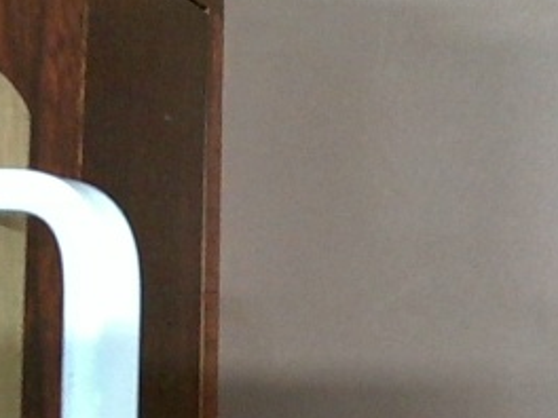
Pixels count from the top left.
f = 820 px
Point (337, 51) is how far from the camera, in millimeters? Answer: It's roughly 294 millimeters from the lens.
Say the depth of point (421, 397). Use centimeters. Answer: 26.7 centimeters.
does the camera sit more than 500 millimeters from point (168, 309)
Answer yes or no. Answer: no
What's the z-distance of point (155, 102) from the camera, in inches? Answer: I'd say 10.7 inches.
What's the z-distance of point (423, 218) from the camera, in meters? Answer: Looks like 0.274 meters.
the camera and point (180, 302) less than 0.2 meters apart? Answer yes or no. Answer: no
